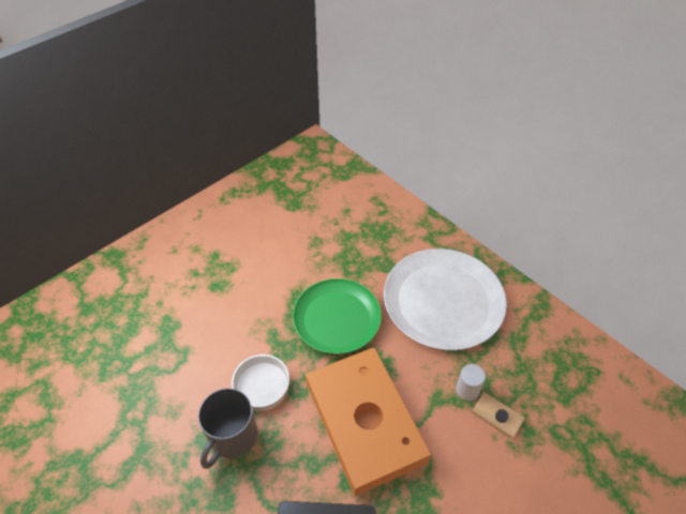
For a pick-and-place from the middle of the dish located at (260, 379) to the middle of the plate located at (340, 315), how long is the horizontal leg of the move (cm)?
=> 18.0 cm.
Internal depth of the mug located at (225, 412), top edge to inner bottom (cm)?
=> 7.6 cm.
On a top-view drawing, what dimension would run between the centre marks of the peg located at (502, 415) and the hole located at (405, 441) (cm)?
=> 16.6 cm.
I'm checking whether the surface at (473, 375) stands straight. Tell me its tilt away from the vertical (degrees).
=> 90 degrees.
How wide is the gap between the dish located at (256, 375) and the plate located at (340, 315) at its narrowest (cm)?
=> 5.4 cm.
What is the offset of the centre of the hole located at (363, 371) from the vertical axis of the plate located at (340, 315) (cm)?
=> 12.9 cm.
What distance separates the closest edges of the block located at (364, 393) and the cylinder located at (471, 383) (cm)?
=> 9.9 cm.
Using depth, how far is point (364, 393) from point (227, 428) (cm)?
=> 22.4 cm.
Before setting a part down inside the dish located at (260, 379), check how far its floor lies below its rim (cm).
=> 2.1 cm.
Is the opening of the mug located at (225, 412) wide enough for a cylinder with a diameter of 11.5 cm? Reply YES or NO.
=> NO.
